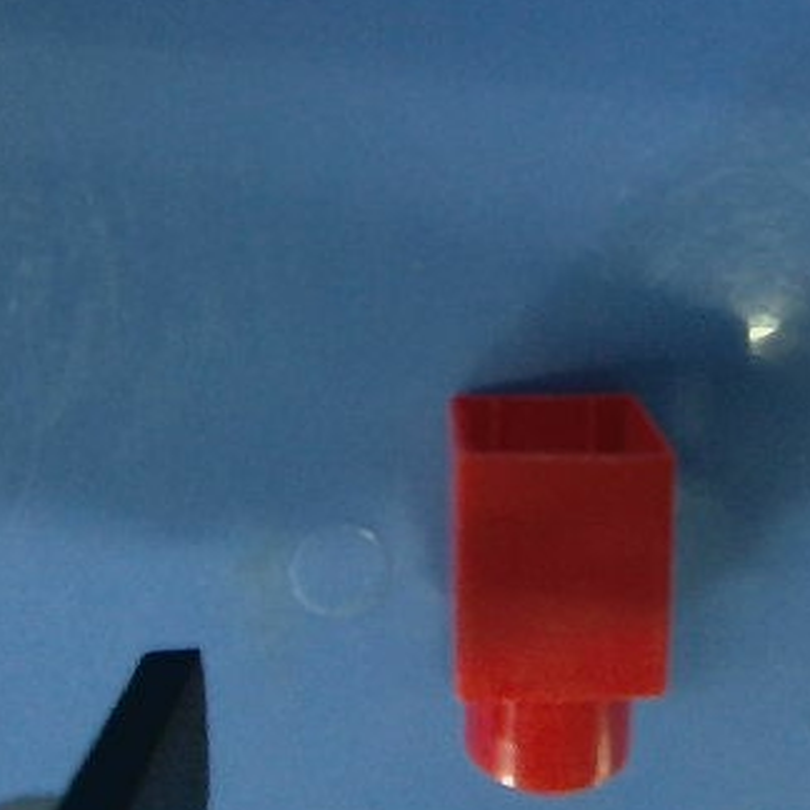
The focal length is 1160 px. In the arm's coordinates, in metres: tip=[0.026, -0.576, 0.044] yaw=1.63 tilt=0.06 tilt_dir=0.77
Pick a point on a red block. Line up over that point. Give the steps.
Red block: at (563, 573)
Where the gripper would land: (557, 651)
Gap right in the image: about 0.002 m
Gap up in the image: about 0.012 m
Image right, in the arm's axes = (cos(yaw), sin(yaw)) = (cos(1.63), sin(1.63)) = (-0.059, 0.998)
Image up, in the arm's axes = (-sin(yaw), cos(yaw)) = (-0.998, -0.059)
Move = gap right * image right + gap up * image up = 0.002 * (-0.059, 0.998) + 0.012 * (-0.998, -0.059) = (-0.012, 0.001) m
Goal = tip + move = (0.026, -0.576) + (-0.012, 0.001) = (0.014, -0.575) m
Distance to move = sqrt((-0.012)^2 + 0.001^2) = 0.012 m
Lined up already (within 0.02 m)? 0.012 < 0.02, so yes
